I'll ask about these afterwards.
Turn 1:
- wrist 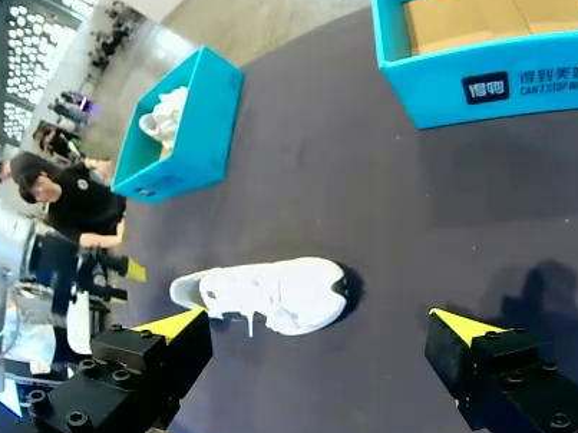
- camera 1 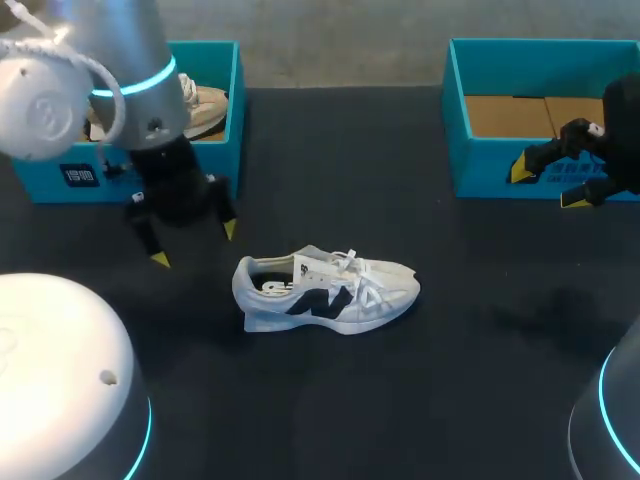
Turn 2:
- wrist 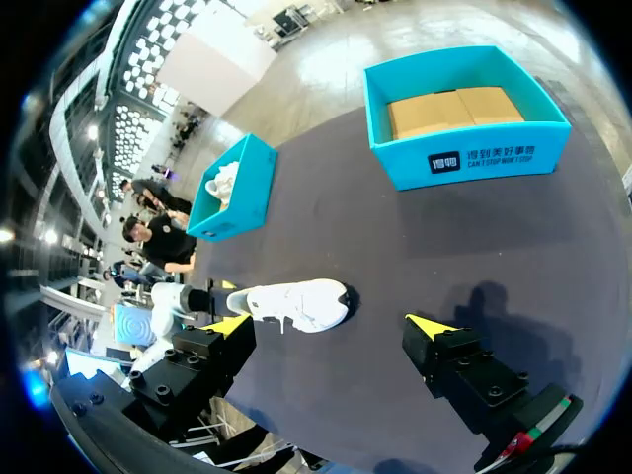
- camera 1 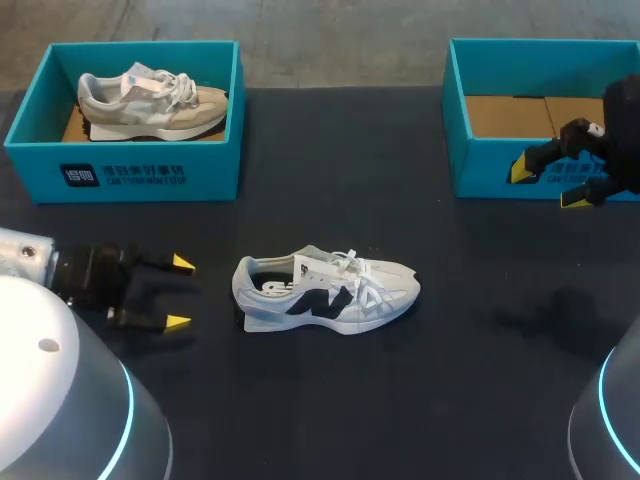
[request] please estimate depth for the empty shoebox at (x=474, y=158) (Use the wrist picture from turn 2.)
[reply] 0.26 metres.
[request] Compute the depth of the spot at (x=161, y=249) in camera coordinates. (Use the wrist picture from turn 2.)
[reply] 1.32 metres.
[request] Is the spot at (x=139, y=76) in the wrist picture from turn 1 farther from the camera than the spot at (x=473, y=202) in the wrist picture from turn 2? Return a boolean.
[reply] True
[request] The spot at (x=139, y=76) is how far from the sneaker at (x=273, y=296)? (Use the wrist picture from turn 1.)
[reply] 5.31 metres.
